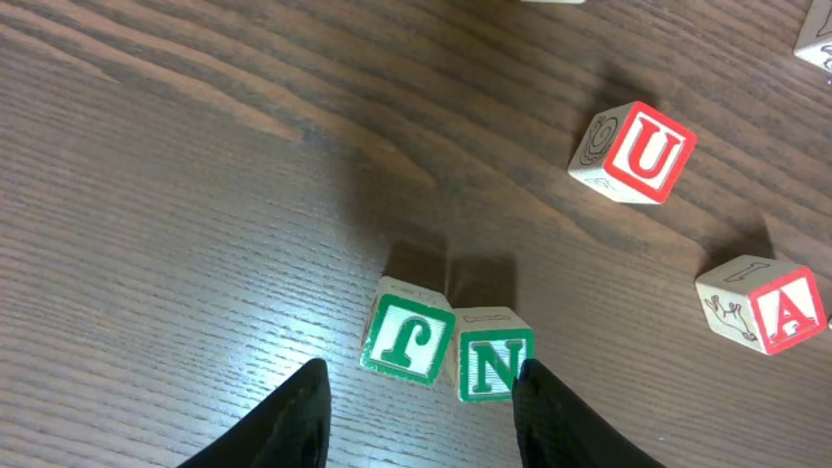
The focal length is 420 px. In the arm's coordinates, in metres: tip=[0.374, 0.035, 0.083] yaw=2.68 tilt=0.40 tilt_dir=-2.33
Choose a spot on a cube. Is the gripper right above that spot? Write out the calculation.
Cube: at (408, 329)
Going straight down, the gripper lands at: (395, 313)
Gap right in the image ≈ 0.005 m
Gap up in the image ≈ -0.006 m
Image right, in the arm's axes = (cos(yaw), sin(yaw)) = (cos(2.68), sin(2.68)) = (-0.895, 0.445)
Image up, in the arm's axes = (-sin(yaw), cos(yaw)) = (-0.445, -0.895)
Move = gap right · image right + gap up · image up = 0.005 · (-0.895, 0.445) + (-0.006) · (-0.445, -0.895) = (-0.002, 0.008) m
Target = tip + move = (0.374, 0.035) + (-0.002, 0.008) = (0.372, 0.043) m
Length of the move = √((-0.002)² + 0.008²) = 0.008 m
Lined up (within 0.02 m)? 0.008 < 0.02, so yes
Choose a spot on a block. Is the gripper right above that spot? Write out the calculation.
Block: at (637, 147)
Going straight down, the gripper lands at: (395, 313)
Gap right in the image ≈ 0.092 m
Gap up in the image ≈ 0.062 m
Image right, in the arm's axes = (cos(yaw), sin(yaw)) = (cos(2.68), sin(2.68)) = (-0.895, 0.445)
Image up, in the arm's axes = (-sin(yaw), cos(yaw)) = (-0.445, -0.895)
Move = gap right · image right + gap up · image up = 0.092 · (-0.895, 0.445) + 0.062 · (-0.445, -0.895) = (-0.110, -0.015) m
Target = tip + move = (0.374, 0.035) + (-0.110, -0.015) = (0.264, 0.020) m
Length of the move = √((-0.110)² + (-0.015)²) = 0.111 m
Lined up (within 0.02 m)? 0.111 ≥ 0.02, so no
